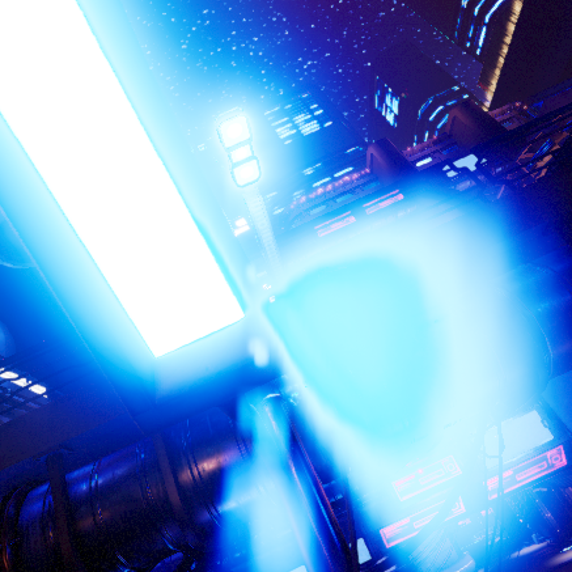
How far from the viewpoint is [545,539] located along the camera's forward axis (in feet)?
175

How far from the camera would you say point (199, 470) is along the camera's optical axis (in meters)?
5.41

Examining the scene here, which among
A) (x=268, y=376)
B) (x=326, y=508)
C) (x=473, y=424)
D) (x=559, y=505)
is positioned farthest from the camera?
(x=559, y=505)

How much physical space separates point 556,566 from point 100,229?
54.6 m

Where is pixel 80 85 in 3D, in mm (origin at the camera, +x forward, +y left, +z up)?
(659, 328, 316)

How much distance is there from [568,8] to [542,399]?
9798cm

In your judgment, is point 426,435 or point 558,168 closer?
point 426,435

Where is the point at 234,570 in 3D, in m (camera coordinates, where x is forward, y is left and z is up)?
(17.71, 2.28, -12.56)

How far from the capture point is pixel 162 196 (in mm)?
810

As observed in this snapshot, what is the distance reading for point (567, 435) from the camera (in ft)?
62.5

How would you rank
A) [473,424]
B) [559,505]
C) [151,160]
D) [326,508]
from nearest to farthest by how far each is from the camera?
1. [151,160]
2. [326,508]
3. [473,424]
4. [559,505]

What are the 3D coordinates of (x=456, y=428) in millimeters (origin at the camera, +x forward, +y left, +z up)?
(19889, -7874, -6720)

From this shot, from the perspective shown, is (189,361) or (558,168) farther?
(558,168)

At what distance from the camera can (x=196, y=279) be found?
2.98 feet

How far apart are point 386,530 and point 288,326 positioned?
1649 cm

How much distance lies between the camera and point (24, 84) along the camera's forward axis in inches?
24.3

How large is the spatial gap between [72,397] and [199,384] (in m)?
5.90

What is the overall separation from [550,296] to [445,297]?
5.13ft

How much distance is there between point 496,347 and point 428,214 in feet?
200

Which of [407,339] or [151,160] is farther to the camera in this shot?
[407,339]

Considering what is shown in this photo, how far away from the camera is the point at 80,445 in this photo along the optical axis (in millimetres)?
6009

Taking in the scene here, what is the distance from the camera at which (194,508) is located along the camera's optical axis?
5351 millimetres

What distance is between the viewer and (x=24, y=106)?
65cm
